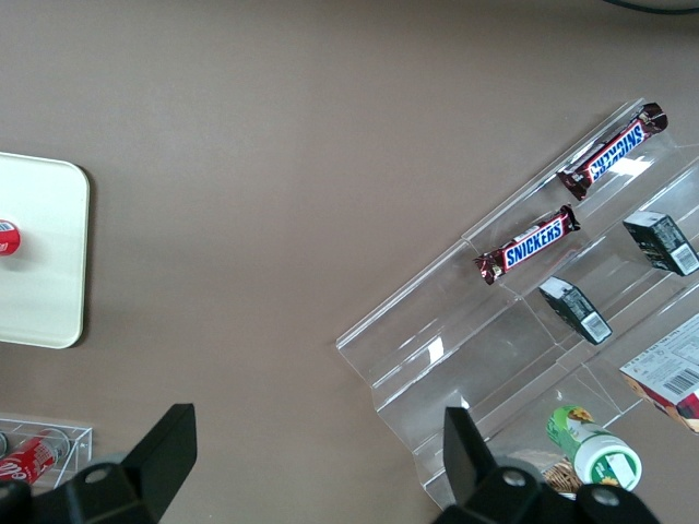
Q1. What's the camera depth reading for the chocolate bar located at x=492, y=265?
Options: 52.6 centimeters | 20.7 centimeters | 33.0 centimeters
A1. 52.6 centimeters

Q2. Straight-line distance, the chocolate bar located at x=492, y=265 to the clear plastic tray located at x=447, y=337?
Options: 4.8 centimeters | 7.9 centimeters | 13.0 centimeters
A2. 13.0 centimeters

